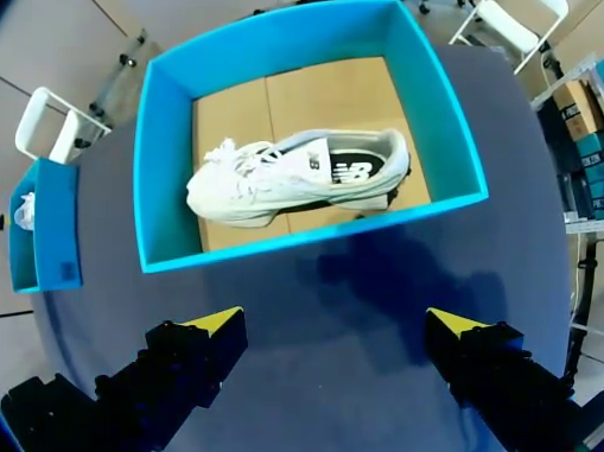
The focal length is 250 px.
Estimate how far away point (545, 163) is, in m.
0.362
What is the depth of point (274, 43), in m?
0.293
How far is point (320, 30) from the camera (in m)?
0.287
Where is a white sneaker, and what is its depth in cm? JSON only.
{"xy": [243, 185], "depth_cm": 25.7}
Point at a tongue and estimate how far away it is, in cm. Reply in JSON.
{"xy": [307, 160], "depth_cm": 25.3}
